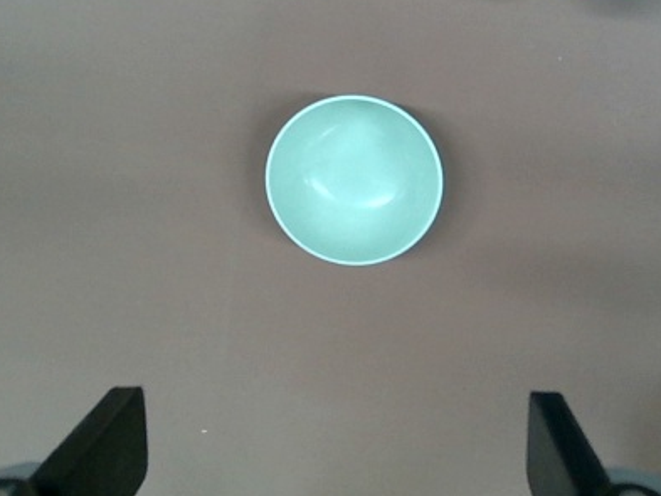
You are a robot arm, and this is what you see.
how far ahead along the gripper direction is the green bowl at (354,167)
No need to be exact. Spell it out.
Thirty-eight centimetres

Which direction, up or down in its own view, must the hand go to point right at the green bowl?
Up

